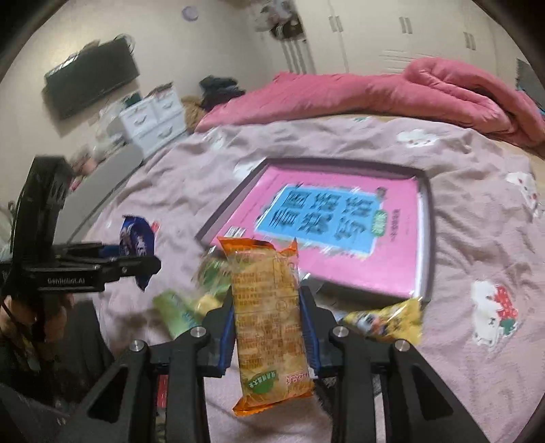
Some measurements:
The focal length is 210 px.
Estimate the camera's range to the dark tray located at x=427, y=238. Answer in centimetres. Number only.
20.3
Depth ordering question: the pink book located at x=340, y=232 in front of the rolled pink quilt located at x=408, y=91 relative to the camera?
yes
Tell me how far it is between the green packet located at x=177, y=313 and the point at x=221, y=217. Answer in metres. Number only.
0.180
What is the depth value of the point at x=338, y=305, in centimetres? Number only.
20.2
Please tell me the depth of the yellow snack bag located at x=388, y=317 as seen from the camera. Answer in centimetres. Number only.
14.4
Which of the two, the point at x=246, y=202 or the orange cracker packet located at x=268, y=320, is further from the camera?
point at x=246, y=202
